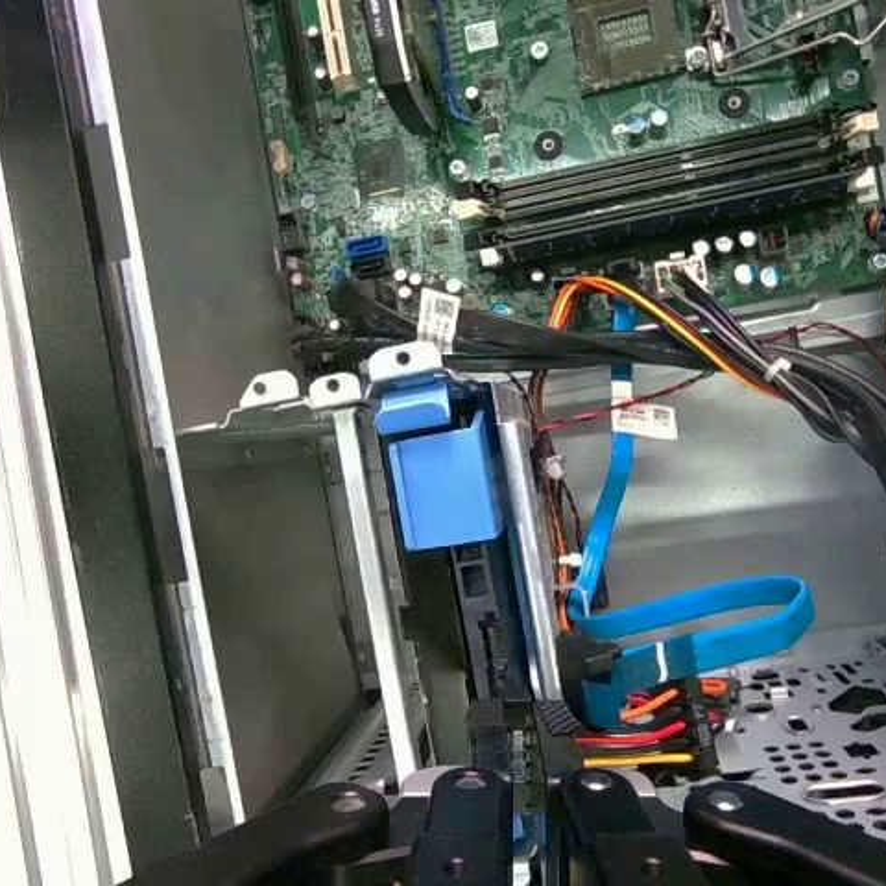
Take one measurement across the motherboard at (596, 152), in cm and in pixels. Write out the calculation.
Real span: about 24.5 cm
Edges: (271, 164), (873, 143)
Span in the image = sqrt((873 - 271)^2 + (164 - 143)^2) = 602 px
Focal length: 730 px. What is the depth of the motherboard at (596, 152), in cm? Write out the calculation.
Distance = focal length * real span / span in the image = 730 * 24.5 / 602 = 29.7 cm
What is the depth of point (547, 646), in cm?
18.0
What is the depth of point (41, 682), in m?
0.372
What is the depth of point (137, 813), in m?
0.169
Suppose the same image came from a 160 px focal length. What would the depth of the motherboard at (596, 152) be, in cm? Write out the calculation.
Distance = focal length * real span / span in the image = 160 * 24.5 / 602 = 6.5 cm
